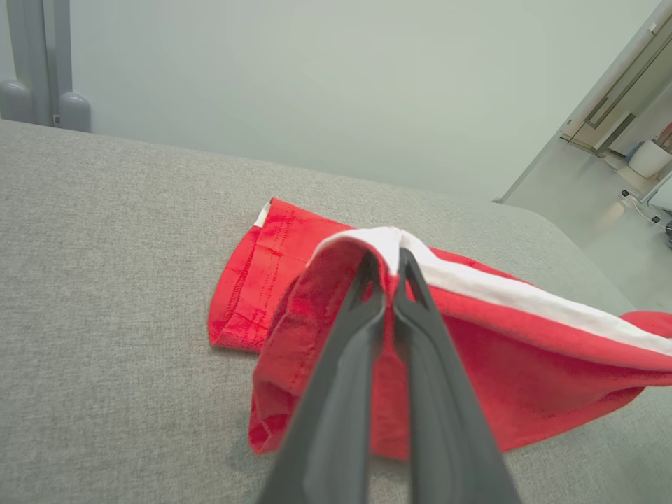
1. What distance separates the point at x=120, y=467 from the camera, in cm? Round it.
15 centimetres, roughly.
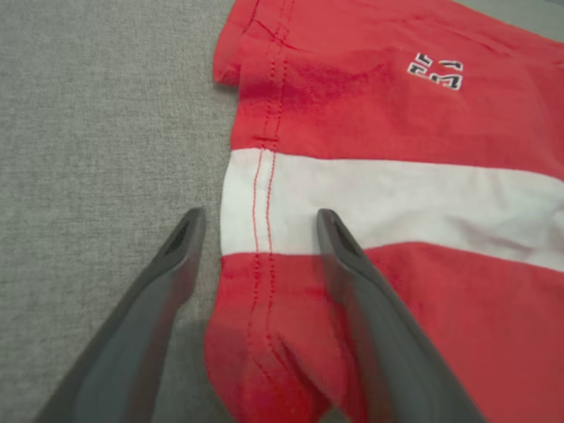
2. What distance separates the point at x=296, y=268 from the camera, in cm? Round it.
10 centimetres, roughly.
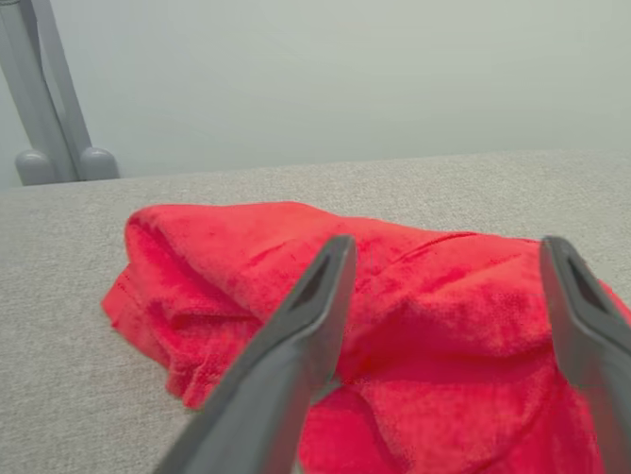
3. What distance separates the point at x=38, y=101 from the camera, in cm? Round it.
62 centimetres, roughly.
